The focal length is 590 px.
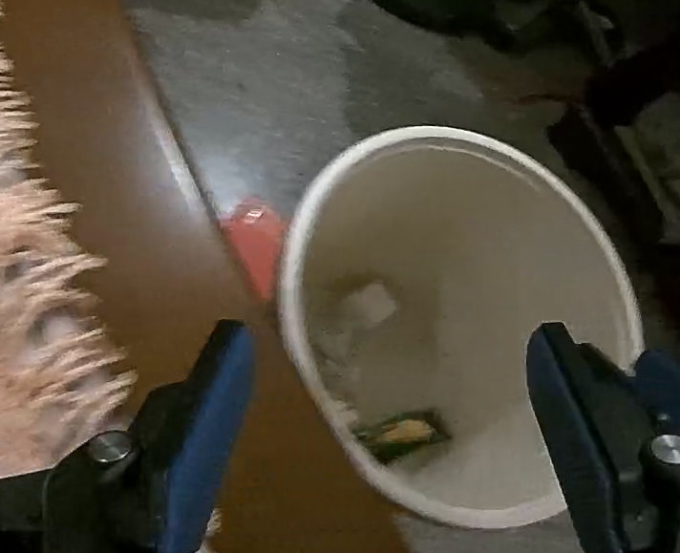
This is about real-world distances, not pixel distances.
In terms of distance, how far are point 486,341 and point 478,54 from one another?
0.724m

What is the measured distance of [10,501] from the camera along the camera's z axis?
74mm

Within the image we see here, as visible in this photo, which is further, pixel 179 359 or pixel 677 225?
pixel 677 225

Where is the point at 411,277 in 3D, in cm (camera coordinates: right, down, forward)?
(6.8, 0.1, 56.5)

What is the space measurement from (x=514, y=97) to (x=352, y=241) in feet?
2.343

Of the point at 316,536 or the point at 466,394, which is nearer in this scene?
the point at 316,536

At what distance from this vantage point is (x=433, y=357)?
0.584 meters

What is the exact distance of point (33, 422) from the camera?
0.140 metres

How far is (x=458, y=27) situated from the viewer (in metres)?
1.044

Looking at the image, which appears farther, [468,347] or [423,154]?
[468,347]

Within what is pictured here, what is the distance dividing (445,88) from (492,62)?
16.4 centimetres

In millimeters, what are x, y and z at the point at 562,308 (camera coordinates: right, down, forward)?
(179, 29, 454)

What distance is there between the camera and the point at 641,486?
7.2 cm

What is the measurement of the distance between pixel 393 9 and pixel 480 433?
2.619 ft

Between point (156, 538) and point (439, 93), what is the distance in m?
0.986

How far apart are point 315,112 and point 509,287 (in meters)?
0.470

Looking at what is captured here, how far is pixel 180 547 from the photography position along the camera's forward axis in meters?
0.075

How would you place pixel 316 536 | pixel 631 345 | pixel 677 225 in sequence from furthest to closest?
pixel 677 225
pixel 631 345
pixel 316 536

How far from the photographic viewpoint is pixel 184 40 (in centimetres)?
80.2

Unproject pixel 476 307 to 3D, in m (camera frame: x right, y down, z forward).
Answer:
(0.126, 0.030, 0.540)

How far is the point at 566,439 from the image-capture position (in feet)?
0.305

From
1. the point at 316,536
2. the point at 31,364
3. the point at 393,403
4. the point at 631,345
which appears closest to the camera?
the point at 31,364

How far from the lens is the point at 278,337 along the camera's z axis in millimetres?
211
